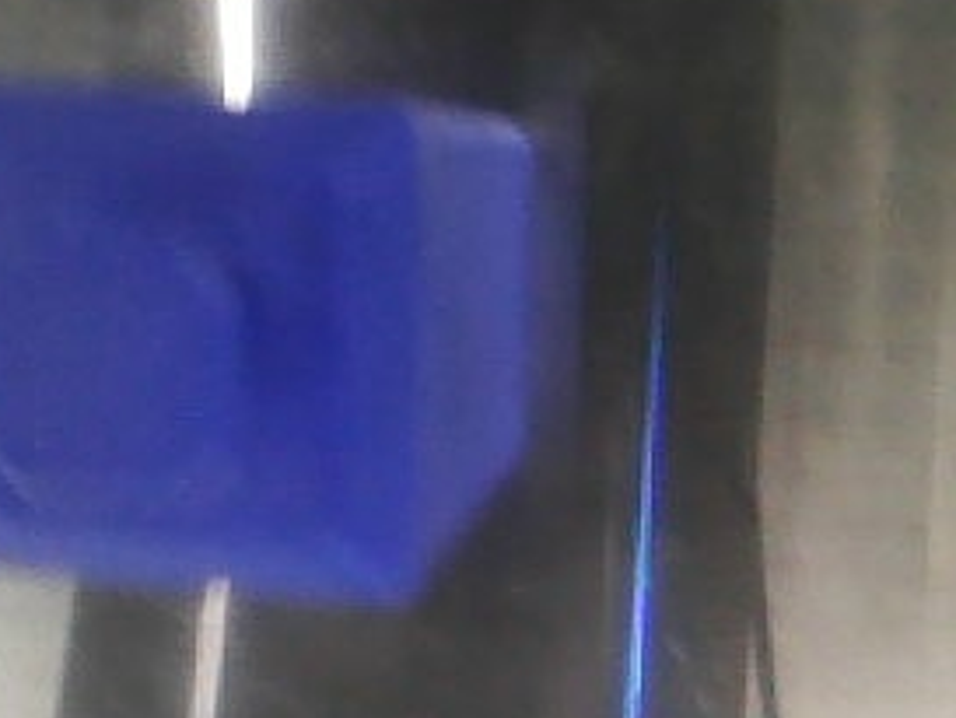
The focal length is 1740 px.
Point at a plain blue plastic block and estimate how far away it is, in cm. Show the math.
Location: (253, 330)
Edges: (227, 575), (251, 114)
Span in the image = √((251 - 227)² + (575 - 114)²) = 462 px
Real span ≈ 4.2 cm
Distance = focal length · real span / span in the image = 1740 · 4.2 / 462 = 15.8 cm
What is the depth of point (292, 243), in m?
0.155
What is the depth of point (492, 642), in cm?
23.5
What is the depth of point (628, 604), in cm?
23.2
